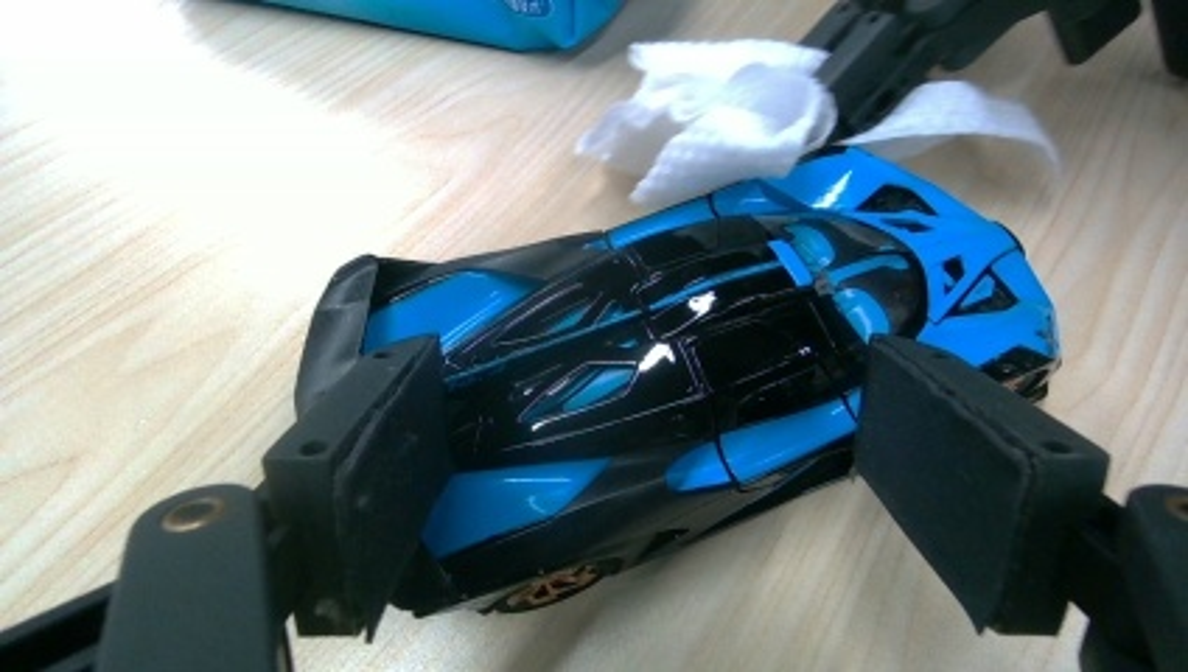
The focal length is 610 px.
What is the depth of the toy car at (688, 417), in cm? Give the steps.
Real size ≈ 5.4 cm
Endpoints: (643, 220), (714, 531)
Apparent size = √((714 − 643)² + (531 − 220)²) = 319 px
Distance from the camera = focal length × real size / apparent size = 610 × 5.4 / 319 = 10.3 cm
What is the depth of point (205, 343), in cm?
14.6
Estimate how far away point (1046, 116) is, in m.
0.178
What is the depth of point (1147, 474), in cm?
11.8
